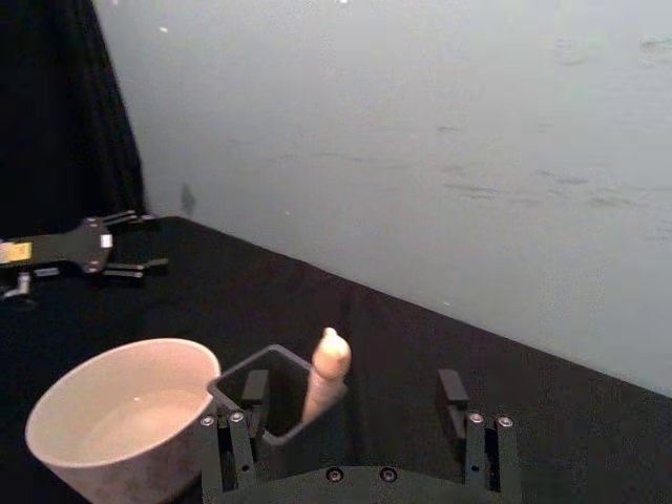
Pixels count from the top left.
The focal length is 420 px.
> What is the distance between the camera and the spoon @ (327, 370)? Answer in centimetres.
around 20.0 cm
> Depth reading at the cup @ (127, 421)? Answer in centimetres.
around 34.5 cm
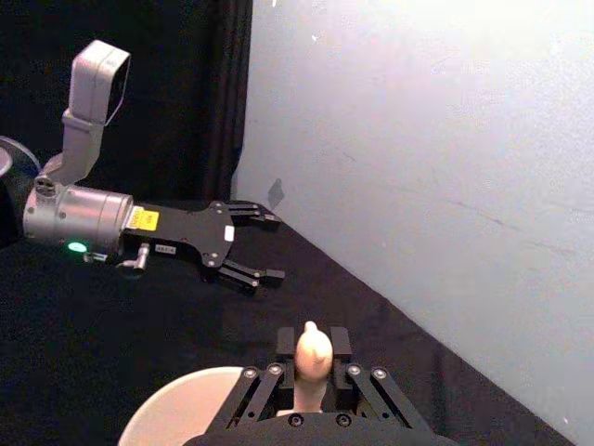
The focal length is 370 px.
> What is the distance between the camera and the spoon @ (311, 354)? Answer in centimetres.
around 14.5 cm
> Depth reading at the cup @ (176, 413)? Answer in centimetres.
around 25.2 cm
